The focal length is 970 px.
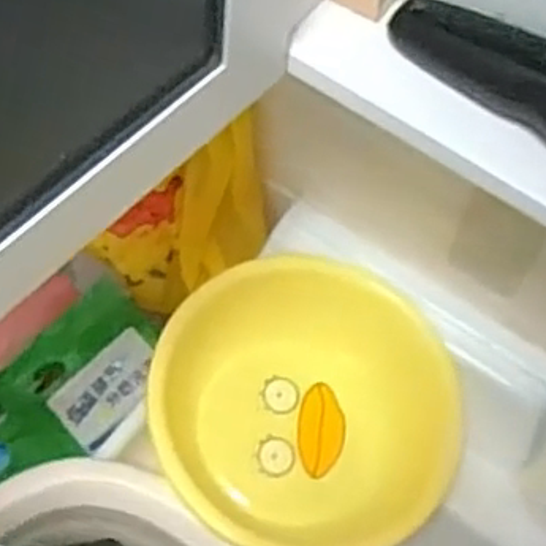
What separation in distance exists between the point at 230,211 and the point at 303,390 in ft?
0.528

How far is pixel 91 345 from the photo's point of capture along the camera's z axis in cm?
88.5

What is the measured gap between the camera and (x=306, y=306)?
2.622 feet

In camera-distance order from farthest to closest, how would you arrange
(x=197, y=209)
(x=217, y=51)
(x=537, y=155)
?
(x=197, y=209) > (x=537, y=155) > (x=217, y=51)

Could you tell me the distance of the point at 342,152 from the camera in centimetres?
76.8

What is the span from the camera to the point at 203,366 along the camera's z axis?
2.508 feet

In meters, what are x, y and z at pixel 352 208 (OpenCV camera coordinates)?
(0.064, -0.053, 0.788)

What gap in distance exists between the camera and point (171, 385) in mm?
719

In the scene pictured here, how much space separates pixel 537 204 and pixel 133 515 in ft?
1.135

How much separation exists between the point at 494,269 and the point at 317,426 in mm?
186

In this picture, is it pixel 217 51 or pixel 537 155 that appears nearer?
pixel 217 51

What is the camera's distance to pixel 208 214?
2.635 feet

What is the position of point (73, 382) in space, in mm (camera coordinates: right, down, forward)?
(-177, 96, 869)

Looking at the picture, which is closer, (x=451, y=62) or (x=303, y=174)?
(x=451, y=62)

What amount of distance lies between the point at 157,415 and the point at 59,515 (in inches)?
3.71

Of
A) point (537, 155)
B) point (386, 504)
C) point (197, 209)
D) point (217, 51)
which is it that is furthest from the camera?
point (197, 209)

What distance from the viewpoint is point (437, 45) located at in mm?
493

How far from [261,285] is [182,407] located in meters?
0.121

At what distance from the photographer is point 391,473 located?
740mm

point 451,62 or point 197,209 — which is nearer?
point 451,62

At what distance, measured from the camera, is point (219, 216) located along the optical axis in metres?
0.810

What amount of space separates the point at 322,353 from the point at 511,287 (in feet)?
0.539

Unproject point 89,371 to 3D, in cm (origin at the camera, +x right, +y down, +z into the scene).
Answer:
(-16.3, 8.7, 87.1)
